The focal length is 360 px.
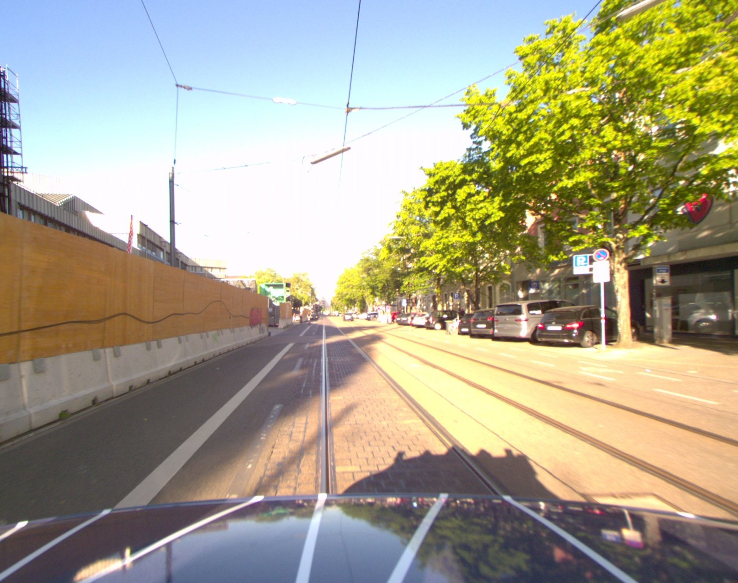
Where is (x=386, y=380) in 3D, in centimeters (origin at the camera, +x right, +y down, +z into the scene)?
(33, 218, 867)

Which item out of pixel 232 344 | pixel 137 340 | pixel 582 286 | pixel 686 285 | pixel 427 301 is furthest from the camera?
pixel 427 301

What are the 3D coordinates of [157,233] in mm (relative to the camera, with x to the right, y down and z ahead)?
(-36784, -10019, 57978)

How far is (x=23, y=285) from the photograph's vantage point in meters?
4.51

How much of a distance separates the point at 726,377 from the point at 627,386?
2.81 m

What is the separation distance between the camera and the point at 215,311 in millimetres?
13623

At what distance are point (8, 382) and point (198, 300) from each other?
24.8ft

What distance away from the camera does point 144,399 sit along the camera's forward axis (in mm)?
6850

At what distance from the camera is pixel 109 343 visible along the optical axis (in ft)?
21.3

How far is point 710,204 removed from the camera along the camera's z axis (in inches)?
520

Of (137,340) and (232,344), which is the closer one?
(137,340)

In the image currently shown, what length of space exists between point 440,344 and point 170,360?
1306cm

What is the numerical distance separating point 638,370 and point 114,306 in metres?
13.3

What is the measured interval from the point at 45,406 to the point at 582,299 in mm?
24817

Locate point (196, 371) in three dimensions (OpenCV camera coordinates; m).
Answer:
(-5.45, 2.51, 10.42)

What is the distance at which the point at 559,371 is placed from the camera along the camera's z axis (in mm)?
10795

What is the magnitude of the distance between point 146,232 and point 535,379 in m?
59.5

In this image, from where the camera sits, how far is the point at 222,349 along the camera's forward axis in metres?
14.1

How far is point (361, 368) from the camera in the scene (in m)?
10.7

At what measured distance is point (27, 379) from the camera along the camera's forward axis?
176 inches

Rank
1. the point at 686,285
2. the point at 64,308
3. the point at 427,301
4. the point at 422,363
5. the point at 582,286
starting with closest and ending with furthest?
the point at 64,308, the point at 422,363, the point at 686,285, the point at 582,286, the point at 427,301

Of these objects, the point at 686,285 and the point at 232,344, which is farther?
the point at 686,285

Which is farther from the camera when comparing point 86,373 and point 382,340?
point 382,340
